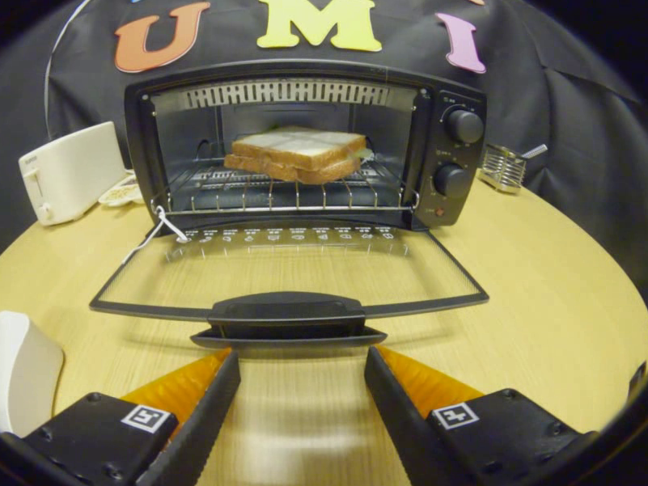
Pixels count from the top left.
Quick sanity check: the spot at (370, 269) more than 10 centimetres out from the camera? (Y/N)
Y
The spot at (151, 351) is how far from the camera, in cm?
14.8 centimetres
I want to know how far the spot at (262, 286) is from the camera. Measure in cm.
21.8 centimetres
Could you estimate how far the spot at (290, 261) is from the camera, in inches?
9.9 inches
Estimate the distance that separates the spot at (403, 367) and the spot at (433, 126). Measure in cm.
22.9 centimetres
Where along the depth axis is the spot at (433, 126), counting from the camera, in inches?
8.4 inches
